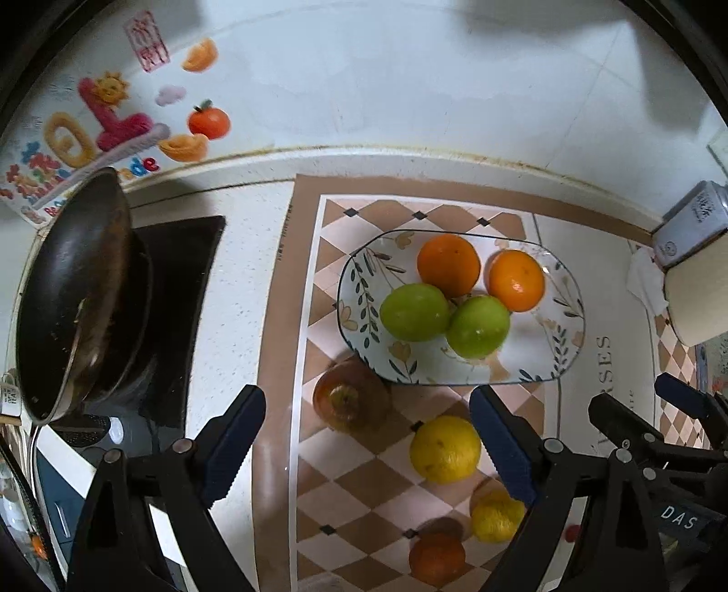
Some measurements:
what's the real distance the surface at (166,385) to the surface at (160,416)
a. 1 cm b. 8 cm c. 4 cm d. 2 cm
c. 4 cm
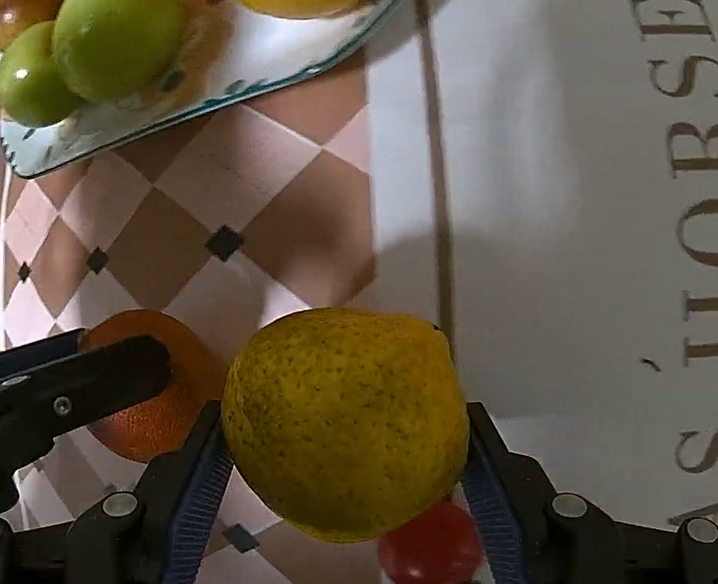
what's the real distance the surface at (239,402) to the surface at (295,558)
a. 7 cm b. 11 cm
b. 11 cm
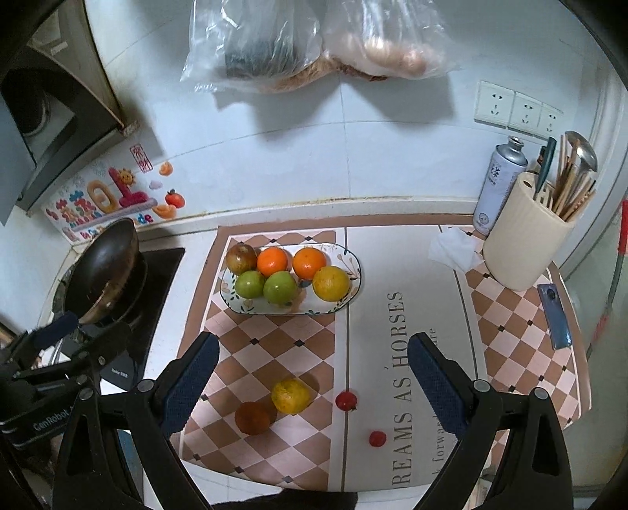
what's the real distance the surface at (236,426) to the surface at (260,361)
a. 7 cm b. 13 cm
b. 13 cm
